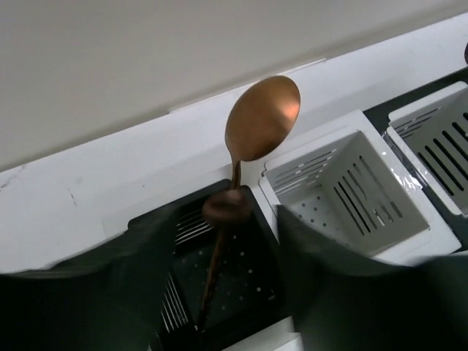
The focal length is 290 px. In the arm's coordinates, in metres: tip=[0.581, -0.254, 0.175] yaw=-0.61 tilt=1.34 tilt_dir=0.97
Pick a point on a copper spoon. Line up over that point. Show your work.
Copper spoon: at (262, 118)
Spot straight below the gripper: (226, 224)
Gap right in the image ≈ 0.020 m
Gap up in the image ≈ 0.042 m
Image right, in the arm's axes = (cos(yaw), sin(yaw)) = (cos(-0.61), sin(-0.61)) = (0.820, -0.573)
Image up, in the arm's axes = (-sin(yaw), cos(yaw)) = (0.573, 0.820)
Move = gap right × image right + gap up × image up = 0.020 × (0.820, -0.573) + 0.042 × (0.573, 0.820) = (0.040, 0.023) m
New position = tip + move = (0.581, -0.254) + (0.040, 0.023) = (0.621, -0.231) m
Length of the move = √(0.040² + 0.023²) = 0.046 m
Lined up before moving (within 0.02 m)? 0.046 ≥ 0.02, so no
